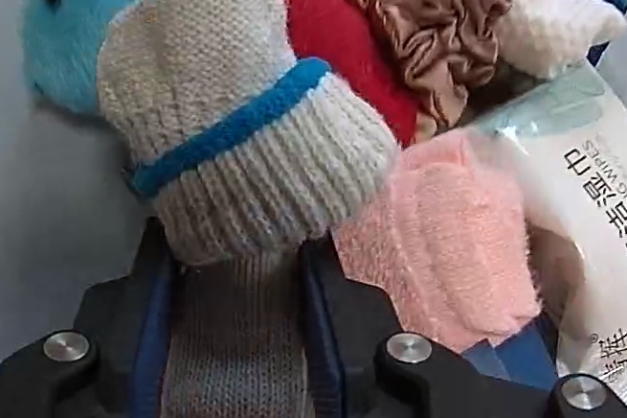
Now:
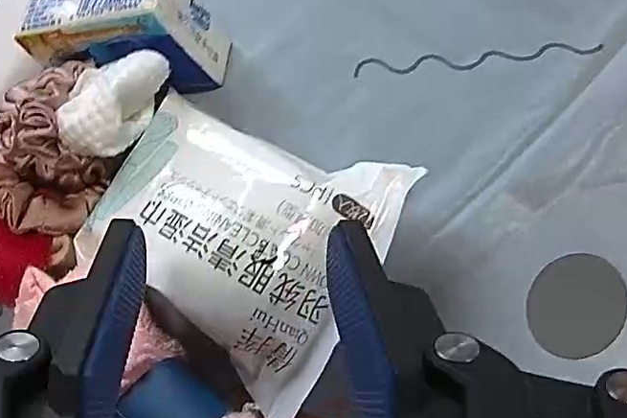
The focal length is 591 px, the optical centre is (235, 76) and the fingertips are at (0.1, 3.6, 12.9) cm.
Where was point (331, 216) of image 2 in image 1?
out of view
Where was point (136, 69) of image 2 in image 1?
[608, 17]
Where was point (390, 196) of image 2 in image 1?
out of view
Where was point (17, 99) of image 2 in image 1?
out of view
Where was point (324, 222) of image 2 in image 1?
out of view
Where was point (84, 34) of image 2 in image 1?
out of view
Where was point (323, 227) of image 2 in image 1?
out of view
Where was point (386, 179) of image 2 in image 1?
out of view
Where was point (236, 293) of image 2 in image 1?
out of view
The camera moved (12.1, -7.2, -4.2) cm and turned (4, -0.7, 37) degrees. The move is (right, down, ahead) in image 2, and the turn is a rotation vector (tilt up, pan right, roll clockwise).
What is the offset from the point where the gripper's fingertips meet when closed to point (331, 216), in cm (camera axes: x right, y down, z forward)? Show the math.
In image 1: out of view, so can't triangulate
Estimated depth ≈ 16.5 cm
Right of the camera ≈ 2.8 cm
Down from the camera ≈ 4.0 cm
From the fingertips = (right, down, depth) - fingertips = (2.8, 4.0, 16.5) - (0.1, 3.6, 12.9) = (2.7, 0.4, 3.6) cm
Would closing now pinch that exact spot? no
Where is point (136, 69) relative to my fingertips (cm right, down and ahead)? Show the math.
In image 1: (608, 17)
Lens distortion: too large to triangulate
Estimated depth ≈ 20.1 cm
Right of the camera = (x - centre x) × depth / focal length = (136 - 235) × 20.1 / 591 = -3.4 cm
Down from the camera = (y - centre y) × depth / focal length = (69 - 76) × 20.1 / 591 = -0.2 cm
From the fingertips = (right, down, depth) - fingertips = (-3.4, -0.2, 20.1) - (0.1, 3.6, 12.9) = (-3.5, -3.8, 7.2) cm
Would closing now pinch that exact spot? no
